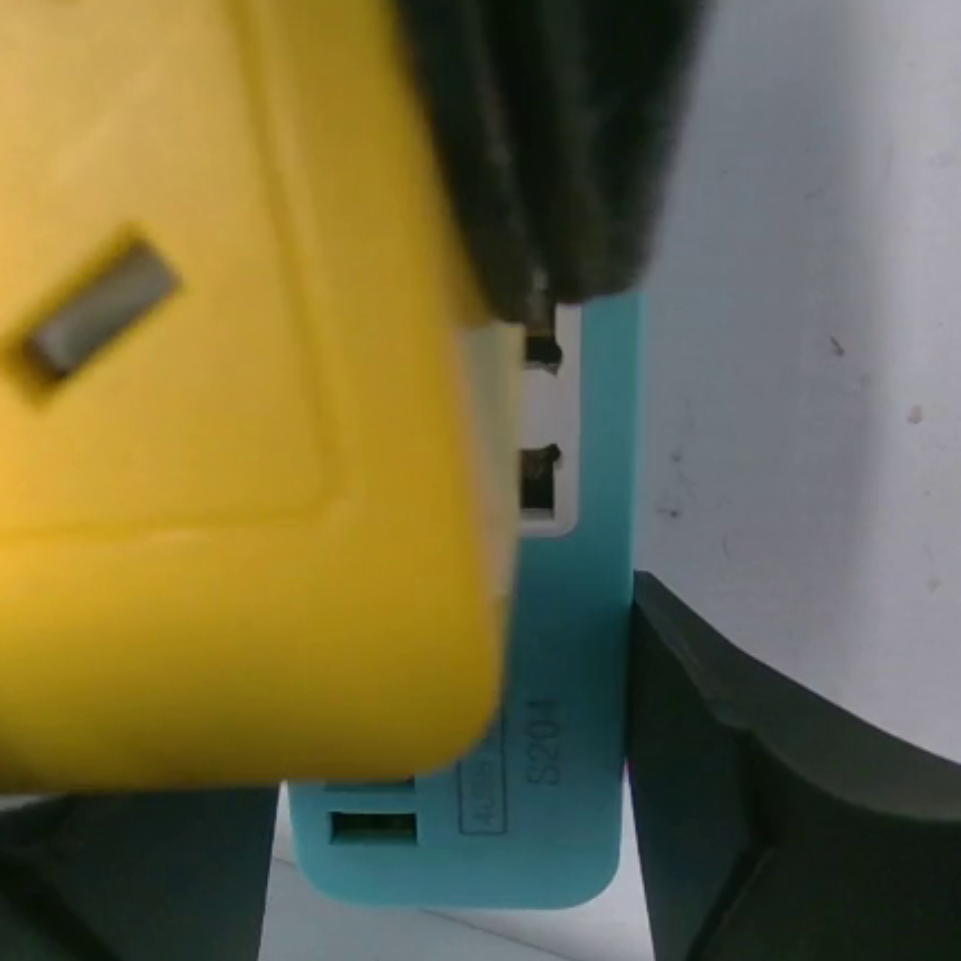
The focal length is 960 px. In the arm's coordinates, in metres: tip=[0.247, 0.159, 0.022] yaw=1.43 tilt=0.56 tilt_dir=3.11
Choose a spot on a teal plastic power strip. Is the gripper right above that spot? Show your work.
Teal plastic power strip: pixel (484, 837)
Spot straight below the gripper: (462, 559)
Offset right in the image ≈ 0.006 m
Offset up in the image ≈ -0.028 m
Image right, in the arm's axes = (cos(yaw), sin(yaw)) = (cos(1.43), sin(1.43)) = (0.140, 0.990)
Image up, in the arm's axes = (-sin(yaw), cos(yaw)) = (-0.990, 0.140)
Move = offset right × image right + offset up × image up = 0.006 × (0.140, 0.990) + (-0.028) × (-0.990, 0.140) = (0.029, 0.002) m
New position = tip + move = (0.247, 0.159) + (0.029, 0.002) = (0.276, 0.161) m
Distance to move = √(0.029² + 0.002²) = 0.029 m
Lined up (within 0.02 m)? 0.029 ≥ 0.02, so no
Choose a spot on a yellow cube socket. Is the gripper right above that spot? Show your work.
Yellow cube socket: pixel (18, 357)
Spot straight below the gripper: (462, 559)
Offset right in the image ≈ -0.014 m
Offset up in the image ≈ 0.055 m
Image right, in the arm's axes = (cos(yaw), sin(yaw)) = (cos(1.43), sin(1.43)) = (0.140, 0.990)
Image up, in the arm's axes = (-sin(yaw), cos(yaw)) = (-0.990, 0.140)
Move = offset right × image right + offset up × image up = -0.014 × (0.140, 0.990) + 0.055 × (-0.990, 0.140) = (-0.056, -0.006) m
New position = tip + move = (0.247, 0.159) + (-0.056, -0.006) = (0.191, 0.153) m
Distance to move = √((-0.056)² + (-0.006)²) = 0.056 m
Lined up (within 0.02 m)? 0.056 ≥ 0.02, so no
